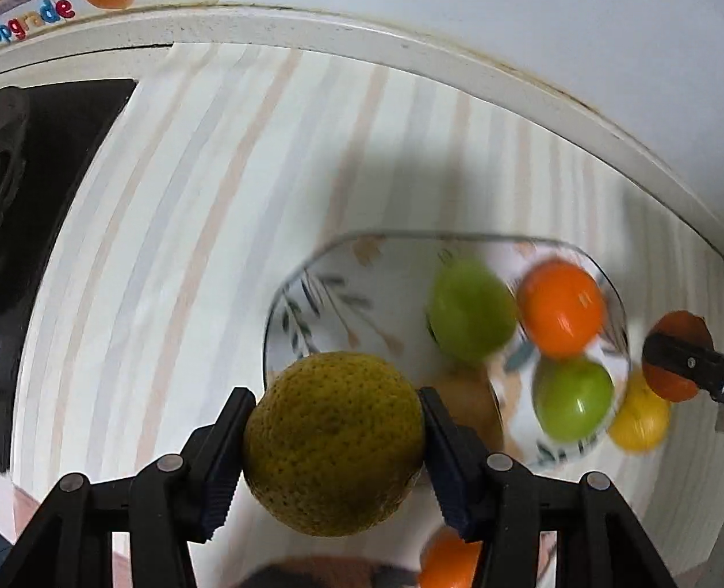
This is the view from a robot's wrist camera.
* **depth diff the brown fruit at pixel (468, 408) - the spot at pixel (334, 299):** -0.060 metres
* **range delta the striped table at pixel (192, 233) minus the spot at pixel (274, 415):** 0.148 metres
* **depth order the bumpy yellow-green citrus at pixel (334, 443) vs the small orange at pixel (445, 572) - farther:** the small orange
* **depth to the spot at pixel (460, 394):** 0.172 metres
